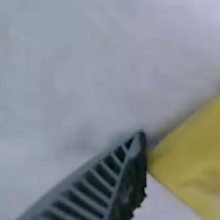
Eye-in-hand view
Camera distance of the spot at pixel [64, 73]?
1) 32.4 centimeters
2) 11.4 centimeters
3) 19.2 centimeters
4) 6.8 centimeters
2
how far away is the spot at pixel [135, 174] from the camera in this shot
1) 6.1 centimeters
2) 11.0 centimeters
2
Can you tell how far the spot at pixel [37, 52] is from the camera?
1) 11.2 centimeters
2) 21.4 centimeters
1
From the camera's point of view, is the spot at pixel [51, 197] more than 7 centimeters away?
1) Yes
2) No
1
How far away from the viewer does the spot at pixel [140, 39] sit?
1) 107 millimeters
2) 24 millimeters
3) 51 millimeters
1
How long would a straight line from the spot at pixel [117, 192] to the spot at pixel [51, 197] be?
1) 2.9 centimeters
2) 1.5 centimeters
2
